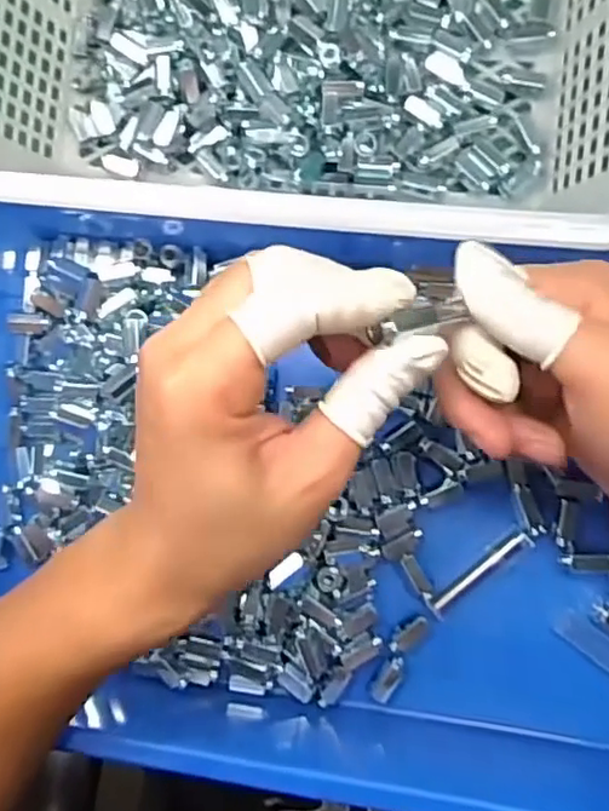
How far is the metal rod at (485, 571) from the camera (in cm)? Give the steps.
Endpoints: (430, 609), (527, 533)
Physical size ≈ 5.9 cm
Size in pixels = √((527 - 430)² + (609 - 533)²) = 123 px
Focal length ≈ 710 px
Depth = focal length × physical size / size in pixels = 710 × 5.9 / 123 = 34.1 cm
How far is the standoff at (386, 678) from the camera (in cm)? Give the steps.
Endpoints: (402, 657), (373, 701)
Physical size ≈ 2.5 cm
Size in pixels = √((402 - 373)² + (701 - 657)²) = 53 px
Depth = focal length × physical size / size in pixels = 710 × 2.5 / 53 = 33.5 cm
